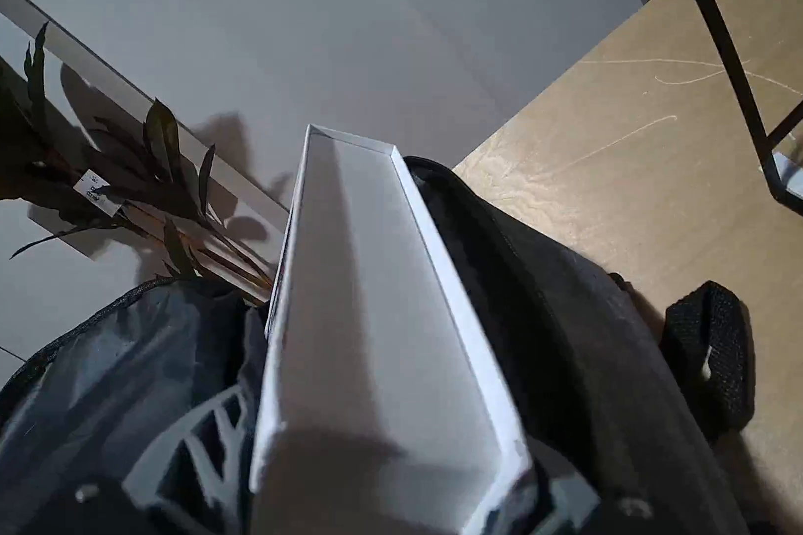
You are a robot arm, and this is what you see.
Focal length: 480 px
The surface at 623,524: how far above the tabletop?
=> about 5.7 inches
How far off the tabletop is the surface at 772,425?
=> about 0.0 inches
